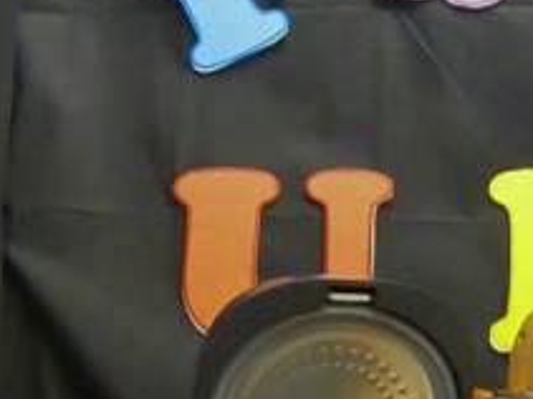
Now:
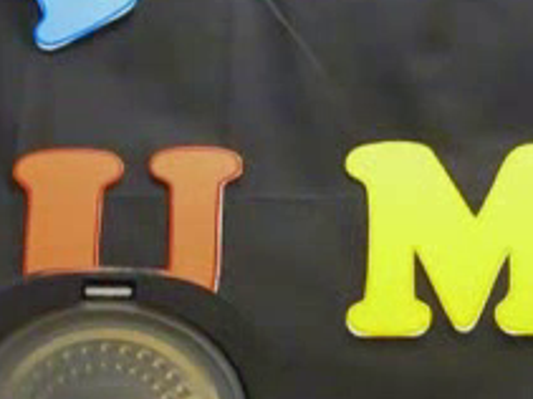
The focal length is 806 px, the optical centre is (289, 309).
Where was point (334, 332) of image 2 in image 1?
[480, 346]
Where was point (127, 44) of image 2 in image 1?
[279, 68]
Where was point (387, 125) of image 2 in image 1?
[526, 152]
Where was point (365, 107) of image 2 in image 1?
[505, 135]
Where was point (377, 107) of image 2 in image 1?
[516, 135]
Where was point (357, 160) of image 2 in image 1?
[500, 185]
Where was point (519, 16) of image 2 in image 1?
out of view
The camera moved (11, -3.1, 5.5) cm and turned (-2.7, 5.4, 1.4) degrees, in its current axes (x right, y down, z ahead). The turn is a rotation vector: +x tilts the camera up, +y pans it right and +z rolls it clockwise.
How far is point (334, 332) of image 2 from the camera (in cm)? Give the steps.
Match in image 1: (480, 346)
Lens distortion: too large to triangulate
Depth by eye: about 111.6 cm
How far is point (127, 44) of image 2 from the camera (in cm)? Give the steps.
Match in image 1: (279, 68)
Lens distortion: too large to triangulate
Depth by eye: about 119.7 cm
